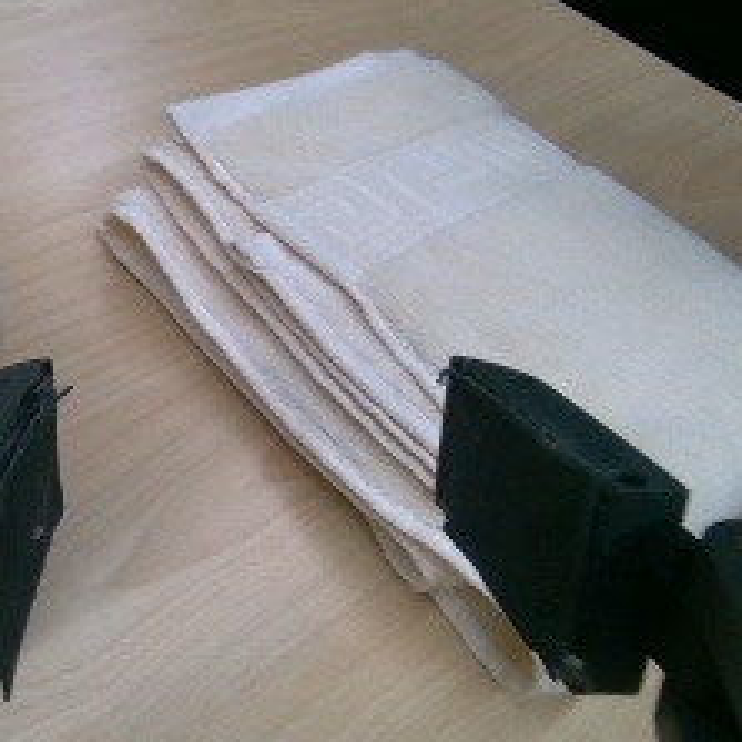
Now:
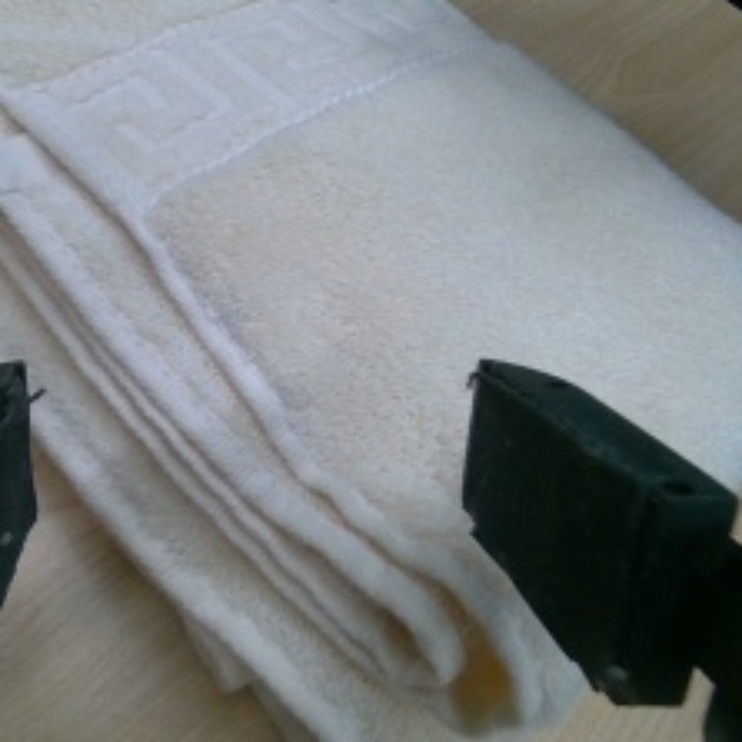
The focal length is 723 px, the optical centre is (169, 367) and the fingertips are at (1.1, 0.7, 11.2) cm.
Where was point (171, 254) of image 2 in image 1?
[376, 306]
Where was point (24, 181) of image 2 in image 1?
[272, 261]
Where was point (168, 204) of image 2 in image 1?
[370, 275]
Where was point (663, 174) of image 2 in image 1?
[718, 258]
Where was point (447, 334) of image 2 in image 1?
[562, 360]
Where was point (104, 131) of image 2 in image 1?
[319, 230]
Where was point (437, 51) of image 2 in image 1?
[540, 174]
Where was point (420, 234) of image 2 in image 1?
[538, 296]
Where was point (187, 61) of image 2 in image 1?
[368, 184]
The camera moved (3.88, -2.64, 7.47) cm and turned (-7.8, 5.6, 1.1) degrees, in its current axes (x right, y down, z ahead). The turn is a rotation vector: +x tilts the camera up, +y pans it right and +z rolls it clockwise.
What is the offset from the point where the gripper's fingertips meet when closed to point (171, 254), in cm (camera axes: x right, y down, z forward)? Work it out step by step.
Match in image 1: (376, 306)
Lens distortion: small
With the camera's turn undone = (376, 306) rotated by (7.8, -5.6, -1.1) degrees = (303, 204)
Parallax in x = 303 − 171 = 132 px
Pixels from centre = 303 − 169 = 134 px
Depth = (focal length × move right − pixels from centre × move ahead) ÷ parallax = (723 × 3.88 − 134 × 7.47) ÷ 132 = (2805.24 − 1000.98) ÷ 132 = 1804.26 ÷ 132 = 13.7 cm
Right of the camera = (x − centre x) × depth ÷ focal length = (171 − 169) × 13.7 ÷ 723 = 0.0 cm
Down from the camera = (y − centre y) × depth ÷ focal length = (254 − 367) × 13.7 ÷ 723 = -2.1 cm
Offset = (right, down, depth) − fingertips = (0.0, -2.1, 13.7) − (1.1, 0.7, 11.2) = (-1.1, -2.8, 2.5) cm
Between the fingers? no
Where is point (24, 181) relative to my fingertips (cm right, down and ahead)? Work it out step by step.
Match in image 1: (272, 261)
Lens distortion: small
With the camera's turn undone = (272, 261) rotated by (7.8, -5.6, -1.1) degrees = (200, 158)
Parallax in x = 200 − 24 = 176 px
Pixels from centre = 200 − 169 = 31 px
Depth = (focal length × move right − pixels from centre × move ahead) ÷ parallax = (723 × 3.88 − 31 × 7.47) ÷ 176 = (2805.24 − 231.57) ÷ 176 = 2573.67 ÷ 176 = 14.6 cm
Right of the camera = (x − centre x) × depth ÷ focal length = (24 − 169) × 14.6 ÷ 723 = -2.9 cm
Down from the camera = (y − centre y) × depth ÷ focal length = (181 − 367) × 14.6 ÷ 723 = -3.8 cm
Offset = (right, down, depth) − fingertips = (-2.9, -3.8, 14.6) − (1.1, 0.7, 11.2) = (-4.0, -4.5, 3.4) cm
Between the fingers? no
